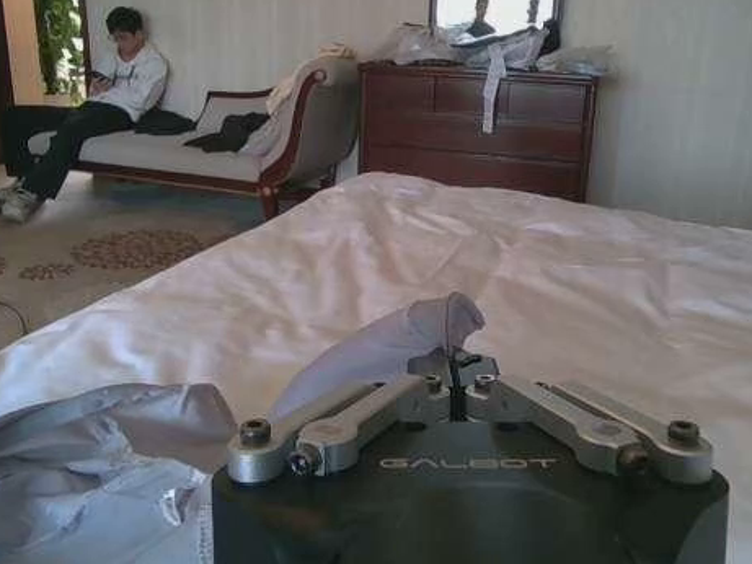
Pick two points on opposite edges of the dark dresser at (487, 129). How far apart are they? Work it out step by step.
Physical span ~ 114.0 cm
Endpoints: (363, 119), (592, 139)
Apparent span = sqrt((592 - 363)**2 + (139 - 119)**2) = 230 px
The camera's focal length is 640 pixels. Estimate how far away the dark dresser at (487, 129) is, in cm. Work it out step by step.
Distance from the camera = focal length * physical span / apparent span = 640 * 114.0 / 230 = 317.2 cm
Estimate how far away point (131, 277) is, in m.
2.67
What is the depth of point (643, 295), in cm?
102.3
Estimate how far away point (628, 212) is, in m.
1.54
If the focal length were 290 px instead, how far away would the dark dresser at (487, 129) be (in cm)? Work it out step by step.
Distance from the camera = focal length * physical span / apparent span = 290 * 114.0 / 230 = 143.7 cm
